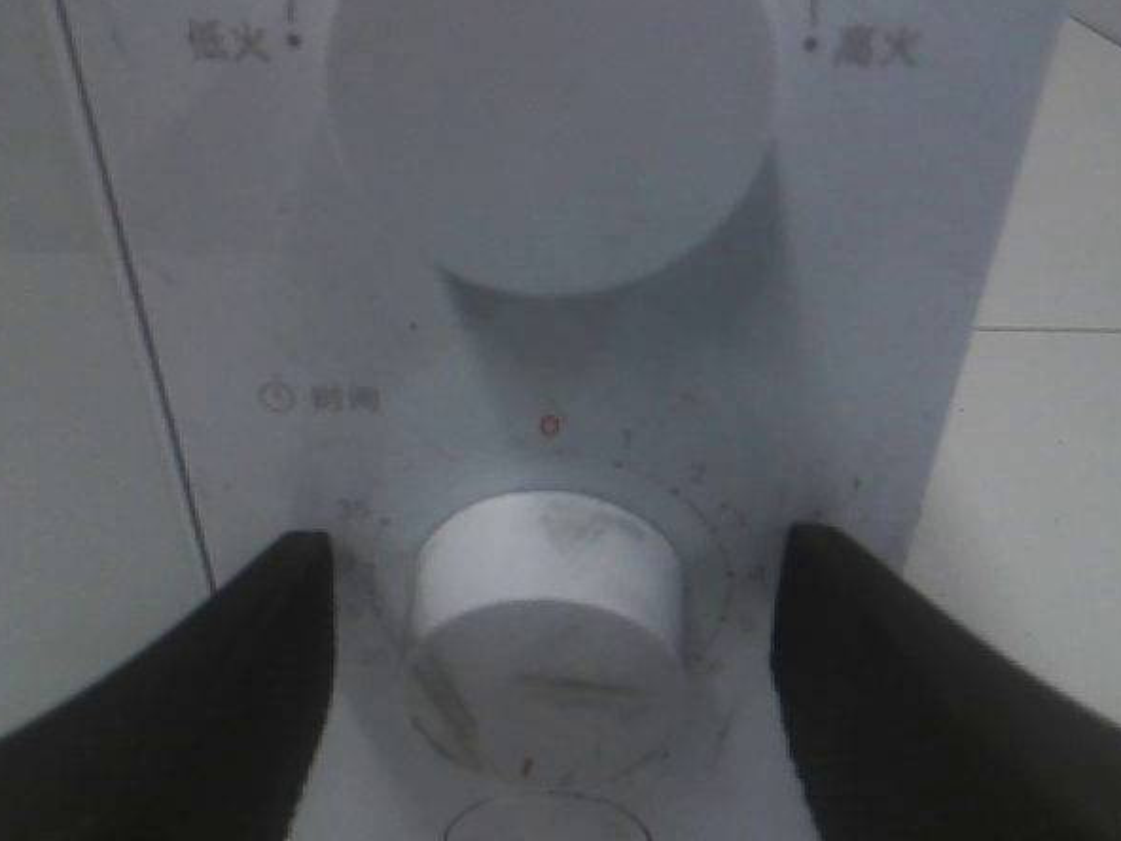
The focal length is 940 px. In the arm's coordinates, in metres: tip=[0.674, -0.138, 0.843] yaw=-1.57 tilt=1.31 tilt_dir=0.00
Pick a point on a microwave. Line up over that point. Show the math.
Microwave: pixel (915, 311)
Going straight down, the gripper lands at: (555, 595)
Error right in the image ~ 0.038 m
Error up in the image ~ 0.007 m
Image right, in the arm's axes = (cos(yaw), sin(yaw)) = (cos(-1.57), sin(-1.57)) = (0.001, -1.000)
Image up, in the arm's axes = (-sin(yaw), cos(yaw)) = (1.000, 0.001)
Move = error right * image right + error up * image up = 0.038 * (0.001, -1.000) + 0.007 * (1.000, 0.001) = (0.007, -0.038) m
Target = tip + move = (0.674, -0.138) + (0.007, -0.038) = (0.681, -0.176) m
Length of the move = sqrt(0.007**2 + (-0.038)**2) = 0.039 m
Already lined up (within 0.02 m)? 0.039 >= 0.02, so no
